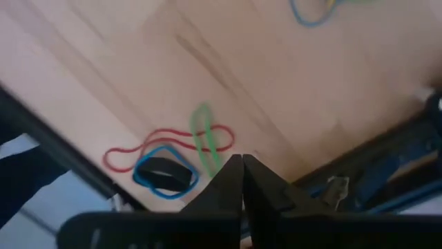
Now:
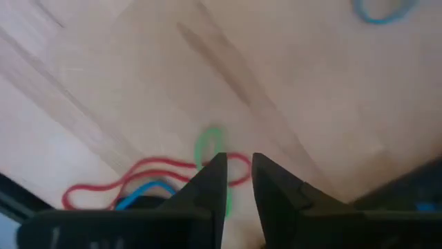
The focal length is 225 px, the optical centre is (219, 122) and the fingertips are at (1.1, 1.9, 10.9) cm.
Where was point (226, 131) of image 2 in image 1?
[212, 108]
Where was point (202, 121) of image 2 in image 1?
[195, 101]
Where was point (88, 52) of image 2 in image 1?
[120, 55]
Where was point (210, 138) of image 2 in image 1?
[201, 113]
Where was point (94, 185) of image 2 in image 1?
[123, 148]
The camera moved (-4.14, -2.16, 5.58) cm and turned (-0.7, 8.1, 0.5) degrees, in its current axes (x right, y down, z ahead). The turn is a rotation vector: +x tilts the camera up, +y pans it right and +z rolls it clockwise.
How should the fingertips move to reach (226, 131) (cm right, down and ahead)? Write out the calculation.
In image 1: (212, 108)
Lens distortion: small
With the camera's turn undone = (212, 108) rotated by (0.7, -8.1, -0.5) degrees = (180, 105)
Parallax in x = 180 - 226 = -46 px
Pixels from centre = 180 - 219 = -39 px
Depth = (focal length * move right - pixels from centre * move ahead) / parallax = (225 * (-4.14) - (-39) * 5.58) / (-46) = (-931.5 - (-217.62)) / (-46) = -713.88 / (-46) = 15.5 cm
Right of the camera = (x - centre x) * depth / focal length = (226 - 219) * 15.5 / 225 = 0.5 cm
Down from the camera = (y - centre y) * depth / focal length = (131 - 122) * 15.5 / 225 = 0.6 cm
Offset = (right, down, depth) - fingertips = (0.5, 0.6, 15.5) - (1.1, 1.9, 10.9) = (-0.6, -1.3, 4.6) cm
Between the fingers? no
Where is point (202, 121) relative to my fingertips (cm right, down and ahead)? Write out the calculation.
In image 1: (195, 101)
Lens distortion: small
With the camera's turn undone = (195, 101) rotated by (0.7, -8.1, -0.5) degrees = (162, 98)
Parallax in x = 162 - 202 = -40 px
Pixels from centre = 162 - 219 = -57 px
Depth = (focal length * move right - pixels from centre * move ahead) / parallax = (225 * (-4.14) - (-57) * 5.58) / (-40) = (-931.5 - (-318.06)) / (-40) = -613.44 / (-40) = 15.3 cm
Right of the camera = (x - centre x) * depth / focal length = (202 - 219) * 15.3 / 225 = -1.2 cm
Down from the camera = (y - centre y) * depth / focal length = (121 - 122) * 15.3 / 225 = -0.1 cm
Offset = (right, down, depth) - fingertips = (-1.2, -0.1, 15.3) - (1.1, 1.9, 10.9) = (-2.3, -2.0, 4.4) cm
Between the fingers? no
